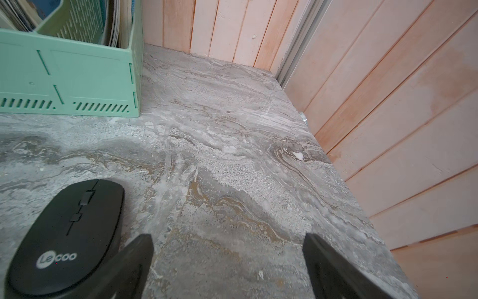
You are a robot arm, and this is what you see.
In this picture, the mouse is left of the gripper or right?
Left.

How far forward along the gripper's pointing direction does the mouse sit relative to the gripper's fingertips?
0.7 inches.

